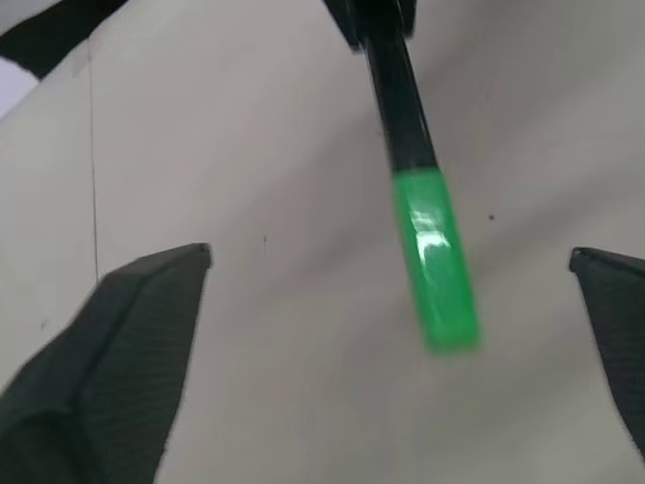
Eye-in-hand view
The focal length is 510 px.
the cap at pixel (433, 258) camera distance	9 cm.
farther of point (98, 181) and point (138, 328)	Point (98, 181).
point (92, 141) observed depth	44 cm.
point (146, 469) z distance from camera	7 cm.
